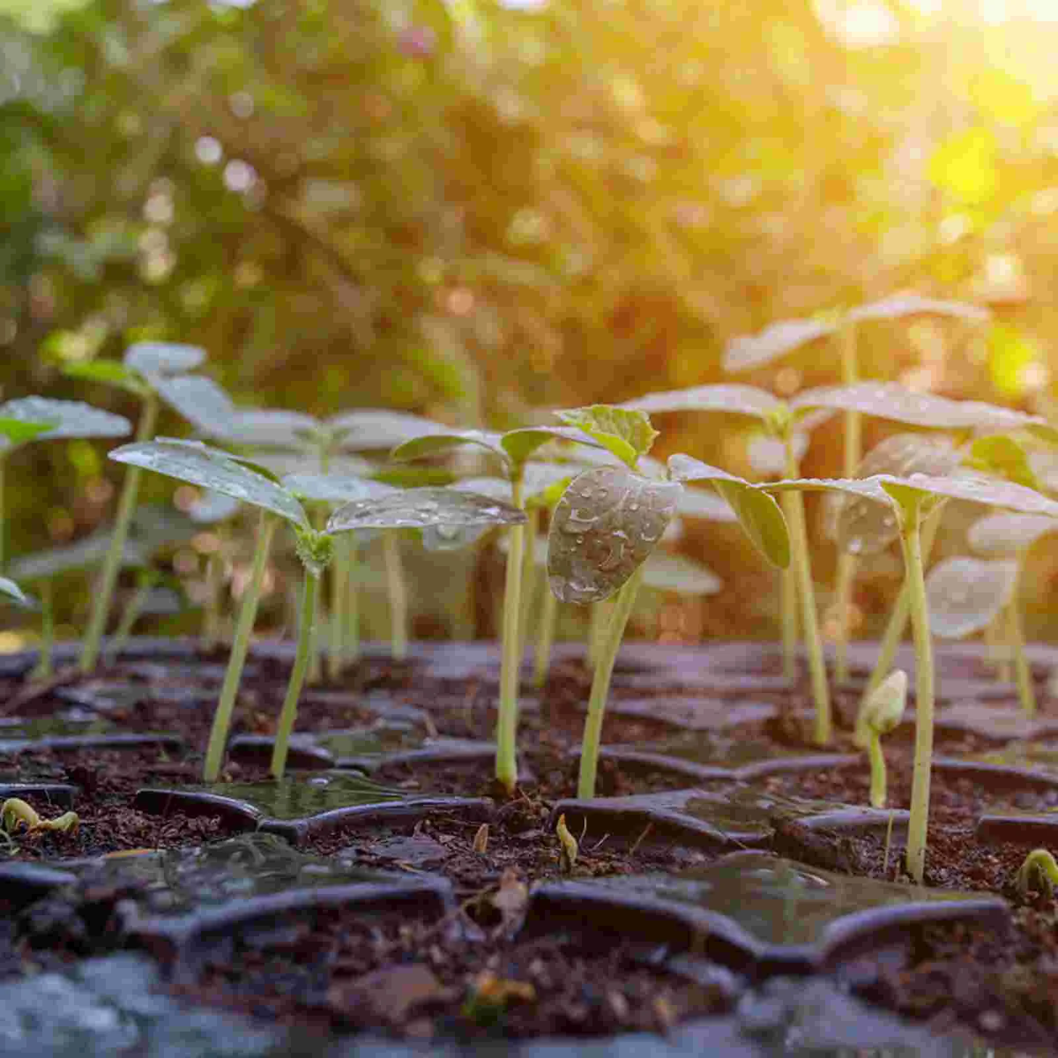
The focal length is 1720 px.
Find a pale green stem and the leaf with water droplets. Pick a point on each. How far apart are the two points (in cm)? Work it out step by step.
Pale green stem: pixel (920, 694), depth ~ 28.0 cm
Leaf with water droplets: pixel (913, 407), depth ~ 30.3 cm
Offset across the image ~ 4.8 cm
Depth offset = 30.3 - 28.0 = 2.3 cm
Straight-line distance = sqrt(offset across the image**2 + depth offset**2) = sqrt(4.8**2 + 2.3**2) = 5.3 cm
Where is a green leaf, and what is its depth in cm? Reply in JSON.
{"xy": [211, 473], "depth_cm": 28.5}
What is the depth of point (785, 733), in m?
0.387
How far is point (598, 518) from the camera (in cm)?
26.6
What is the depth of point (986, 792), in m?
0.348
